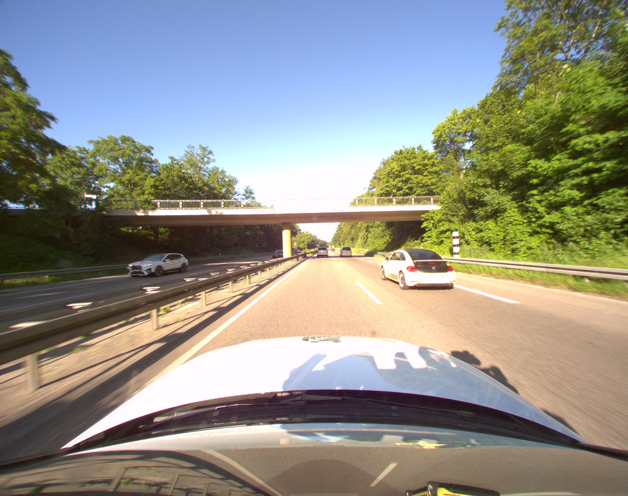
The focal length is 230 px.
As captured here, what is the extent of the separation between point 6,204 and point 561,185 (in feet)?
98.4

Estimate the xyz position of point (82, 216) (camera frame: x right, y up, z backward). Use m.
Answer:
(-20.90, 2.61, -20.84)

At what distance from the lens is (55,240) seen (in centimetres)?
2084

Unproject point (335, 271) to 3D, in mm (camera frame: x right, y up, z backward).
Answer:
(1128, -1586, -15069)

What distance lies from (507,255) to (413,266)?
9.78 meters

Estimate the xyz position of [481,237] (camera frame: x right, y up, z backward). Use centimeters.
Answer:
(1168, 62, -1680)

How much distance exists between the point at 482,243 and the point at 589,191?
258 inches

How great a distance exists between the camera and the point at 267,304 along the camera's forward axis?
253 inches

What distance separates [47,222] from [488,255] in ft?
103

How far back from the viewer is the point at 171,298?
4817 mm

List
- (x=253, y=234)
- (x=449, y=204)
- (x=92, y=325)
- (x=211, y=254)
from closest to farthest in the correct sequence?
(x=92, y=325) → (x=449, y=204) → (x=211, y=254) → (x=253, y=234)

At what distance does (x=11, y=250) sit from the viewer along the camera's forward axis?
16.1 metres

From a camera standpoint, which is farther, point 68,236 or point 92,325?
point 68,236

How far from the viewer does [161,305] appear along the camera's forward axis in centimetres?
457

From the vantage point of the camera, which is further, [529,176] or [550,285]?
[529,176]

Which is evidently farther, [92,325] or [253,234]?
[253,234]

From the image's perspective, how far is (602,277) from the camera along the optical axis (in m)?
7.38

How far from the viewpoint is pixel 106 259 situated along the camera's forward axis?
22.5 meters

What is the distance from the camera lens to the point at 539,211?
12604 mm

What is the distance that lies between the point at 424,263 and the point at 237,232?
2081 inches

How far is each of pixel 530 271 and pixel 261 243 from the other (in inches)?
2748

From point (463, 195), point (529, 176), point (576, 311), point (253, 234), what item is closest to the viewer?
point (576, 311)

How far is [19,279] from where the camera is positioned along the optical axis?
14044 mm
